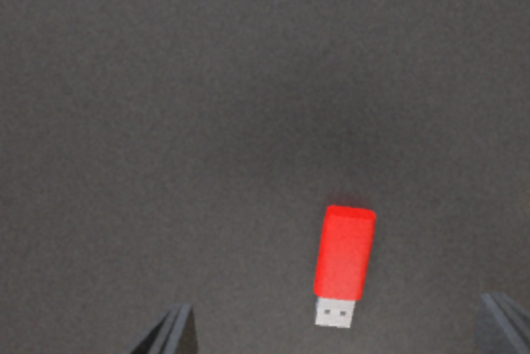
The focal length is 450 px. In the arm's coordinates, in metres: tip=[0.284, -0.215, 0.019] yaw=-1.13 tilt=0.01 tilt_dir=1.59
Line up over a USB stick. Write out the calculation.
USB stick: at (342, 264)
Spot straight below the gripper: (325, 230)
Error right in the image ≈ 0.005 m
Error up in the image ≈ -0.011 m
Image right, in the arm's axes = (cos(yaw), sin(yaw)) = (cos(-1.13), sin(-1.13)) = (0.427, -0.904)
Image up, in the arm's axes = (-sin(yaw), cos(yaw)) = (0.904, 0.427)
Move = error right × image right + error up × image up = 0.005 × (0.427, -0.904) + (-0.011) × (0.904, 0.427) = (-0.008, -0.009) m
Goal = tip + move = (0.284, -0.215) + (-0.008, -0.009) = (0.276, -0.224) m
Distance to move = √((-0.008)² + (-0.009)²) = 0.012 m
Lined up to begin with (within 0.02 m)? 0.012 < 0.02, so yes
